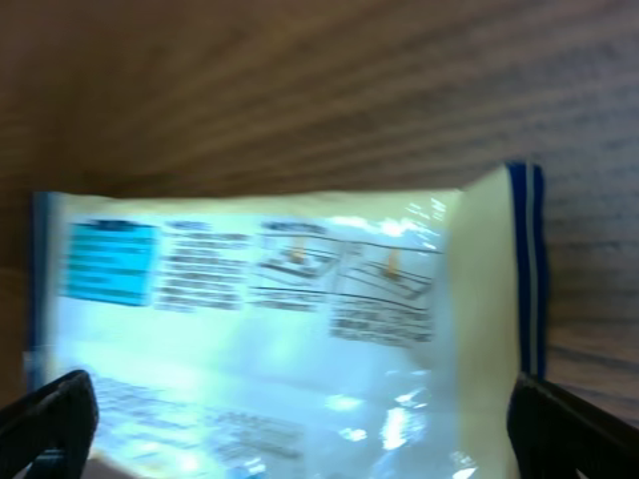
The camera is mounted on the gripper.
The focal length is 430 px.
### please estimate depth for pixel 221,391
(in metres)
0.158 metres

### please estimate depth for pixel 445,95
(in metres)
0.145 metres

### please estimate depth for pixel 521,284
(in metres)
0.132 metres

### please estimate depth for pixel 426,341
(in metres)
0.140 metres

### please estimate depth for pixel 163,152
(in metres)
0.201 metres

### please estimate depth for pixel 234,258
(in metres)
0.156 metres

